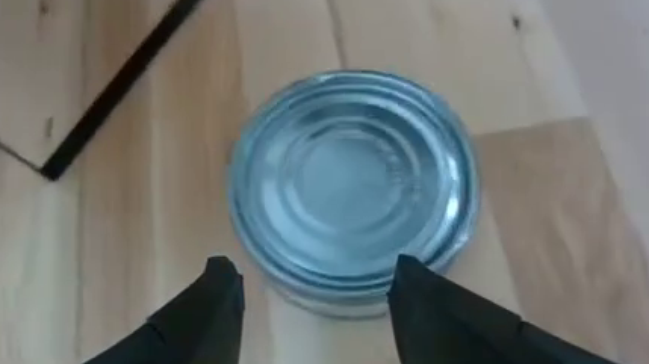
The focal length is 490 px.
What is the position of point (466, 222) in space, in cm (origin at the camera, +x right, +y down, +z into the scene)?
(4.4, 1.3, 15.8)

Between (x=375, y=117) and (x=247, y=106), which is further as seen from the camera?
(x=247, y=106)

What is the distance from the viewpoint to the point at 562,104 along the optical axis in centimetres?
20.6

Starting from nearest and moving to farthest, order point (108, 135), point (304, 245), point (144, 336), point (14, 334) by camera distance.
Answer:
point (144, 336), point (304, 245), point (14, 334), point (108, 135)

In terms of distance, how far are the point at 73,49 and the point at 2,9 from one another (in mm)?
57

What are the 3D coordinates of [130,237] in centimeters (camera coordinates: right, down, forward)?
(-7.9, 2.3, 19.3)

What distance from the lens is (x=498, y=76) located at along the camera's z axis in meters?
0.213

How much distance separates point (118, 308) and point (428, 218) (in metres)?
0.121

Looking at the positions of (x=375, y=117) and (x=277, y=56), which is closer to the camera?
(x=375, y=117)

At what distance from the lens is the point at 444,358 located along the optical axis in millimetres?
80

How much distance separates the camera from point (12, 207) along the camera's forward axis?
0.201m

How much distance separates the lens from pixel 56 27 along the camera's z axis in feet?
0.789

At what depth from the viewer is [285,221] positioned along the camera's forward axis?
0.525 feet

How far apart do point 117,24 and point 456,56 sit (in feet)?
0.534

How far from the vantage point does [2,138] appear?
216 millimetres

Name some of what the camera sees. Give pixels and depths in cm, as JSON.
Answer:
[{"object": "silver lid", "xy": [354, 186], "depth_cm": 16.4}]

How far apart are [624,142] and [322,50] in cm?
12.5

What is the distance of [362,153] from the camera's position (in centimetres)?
16.9
